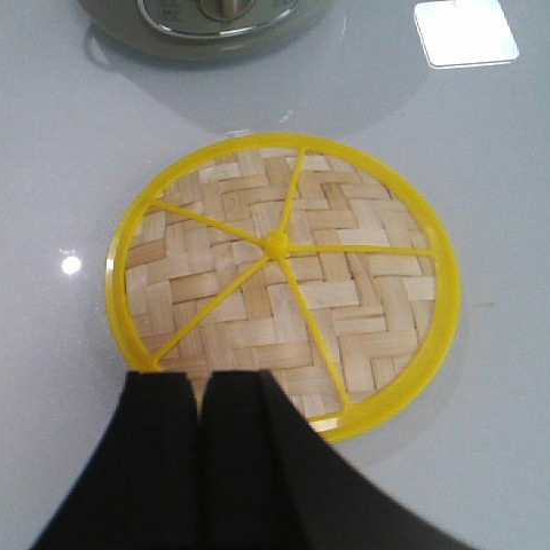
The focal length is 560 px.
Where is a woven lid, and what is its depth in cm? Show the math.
Position in the image: (283, 275)
Edges: (120, 223), (454, 331)
Size in pixels = √((454 - 120)² + (331 - 223)²) = 351 px
Actual size ≈ 22.1 cm
Distance from the camera = focal length · actual size / size in pixels = 560 · 22.1 / 351 = 35.3 cm
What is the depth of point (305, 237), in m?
0.349
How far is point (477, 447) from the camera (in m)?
0.322
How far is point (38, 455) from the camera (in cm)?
33.7
